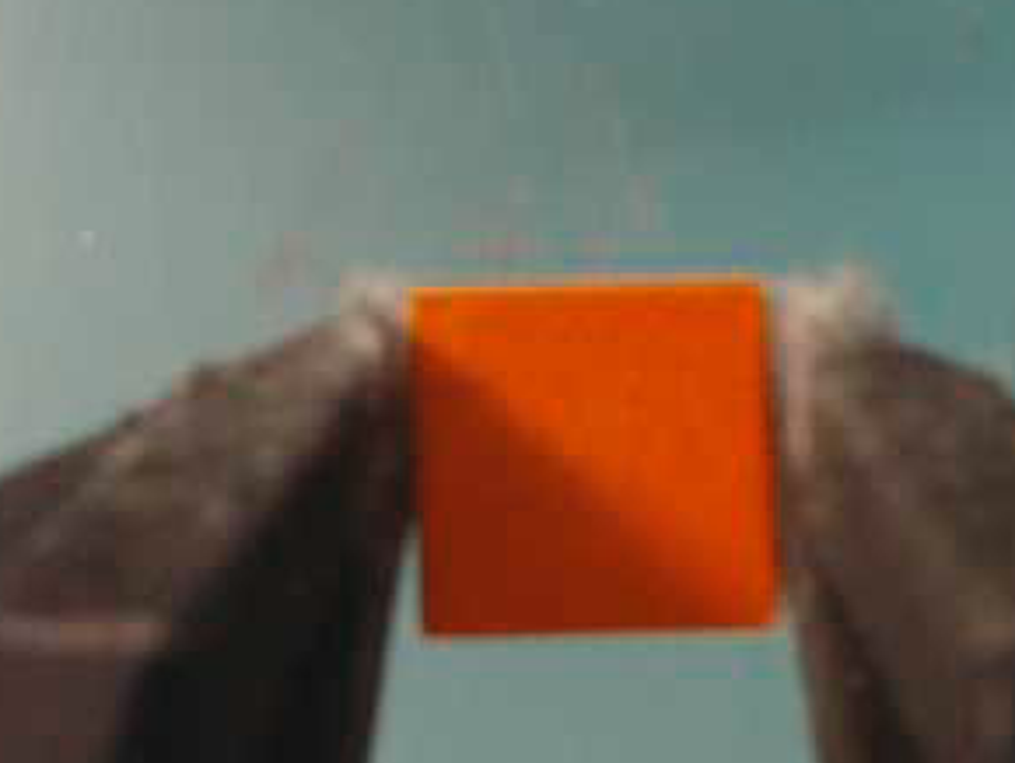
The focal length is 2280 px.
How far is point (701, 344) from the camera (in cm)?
15.3
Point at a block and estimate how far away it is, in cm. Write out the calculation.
Location: (589, 453)
Endpoints: (588, 285), (604, 634)
Size in the image = √((604 - 588)² + (634 - 285)²) = 349 px
Physical size ≈ 2.4 cm
Distance = focal length × physical size / size in the image = 2280 × 2.4 / 349 = 15.7 cm
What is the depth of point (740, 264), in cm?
30.6
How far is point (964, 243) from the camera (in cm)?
30.5
